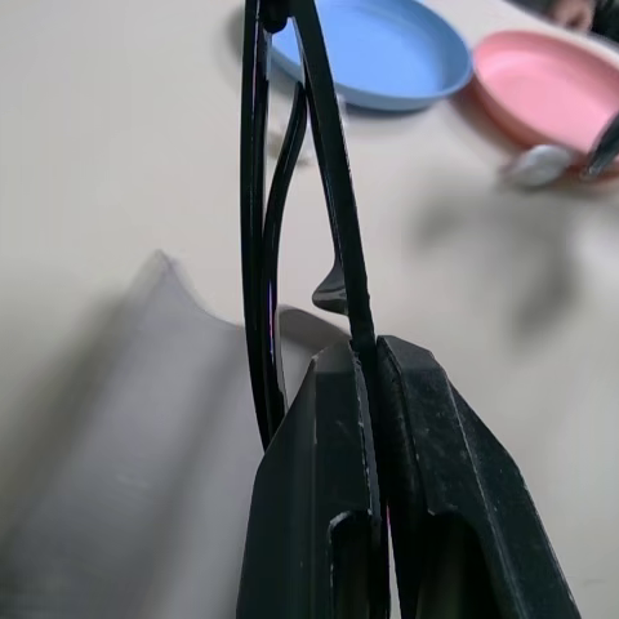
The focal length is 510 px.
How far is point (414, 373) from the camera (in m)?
0.077
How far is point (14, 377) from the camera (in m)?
0.219
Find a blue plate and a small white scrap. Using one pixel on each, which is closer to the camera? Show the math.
Blue plate: at (400, 58), depth ≈ 44.5 cm
Small white scrap: at (546, 161), depth ≈ 38.3 cm
Depths: 38.3 < 44.5
Closer: small white scrap
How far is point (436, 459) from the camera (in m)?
0.063
